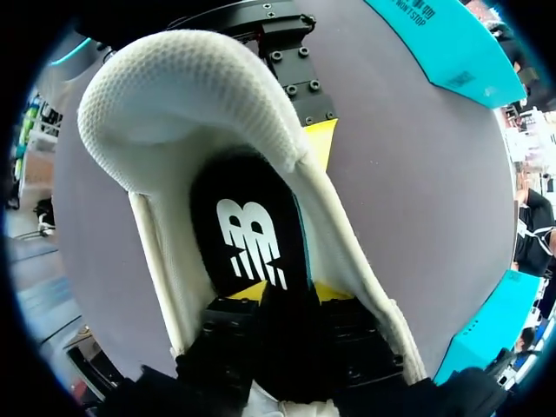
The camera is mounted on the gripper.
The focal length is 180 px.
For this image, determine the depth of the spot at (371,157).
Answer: Around 13.8 cm.
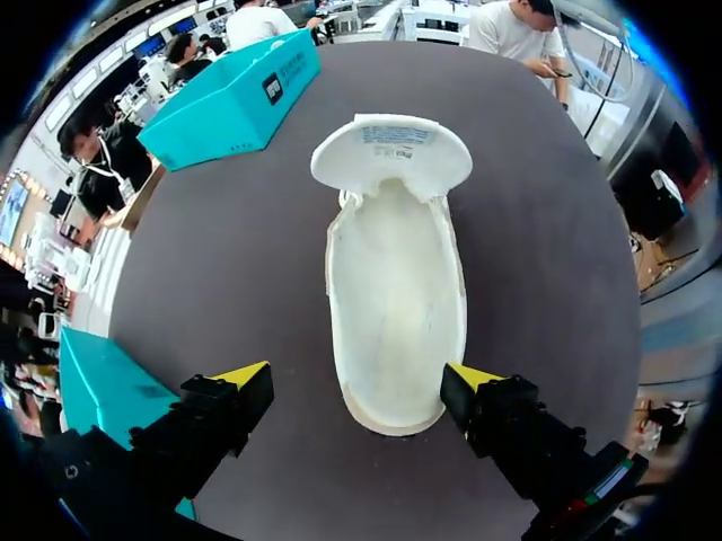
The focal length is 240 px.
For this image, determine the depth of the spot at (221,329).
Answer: Around 24.8 cm.
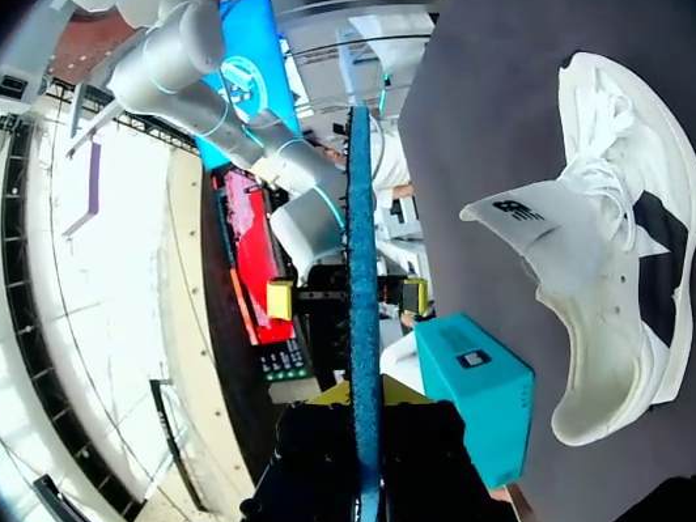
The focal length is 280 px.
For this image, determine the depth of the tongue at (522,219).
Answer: Around 10.0 cm.
